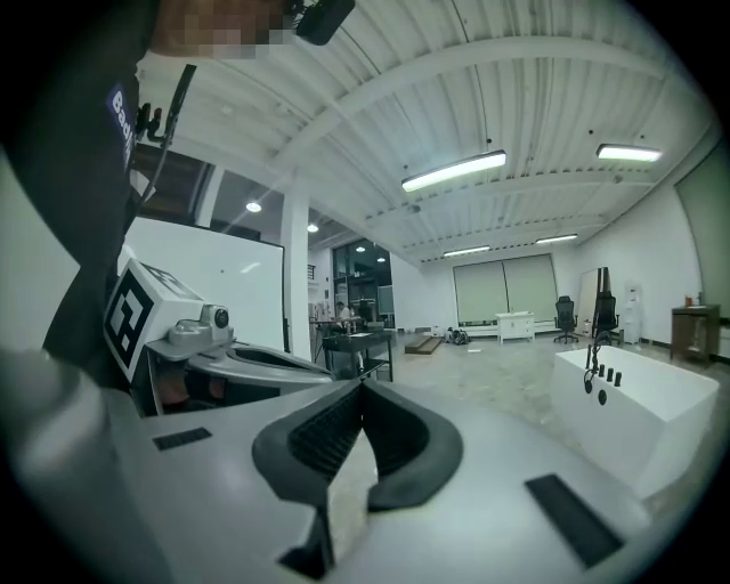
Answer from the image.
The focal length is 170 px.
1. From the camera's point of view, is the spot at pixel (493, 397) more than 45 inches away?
yep
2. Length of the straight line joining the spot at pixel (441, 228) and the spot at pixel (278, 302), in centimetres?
366.8 centimetres
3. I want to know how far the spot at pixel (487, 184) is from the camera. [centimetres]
192.9 centimetres
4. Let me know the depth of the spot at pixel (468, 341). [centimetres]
464.4 centimetres
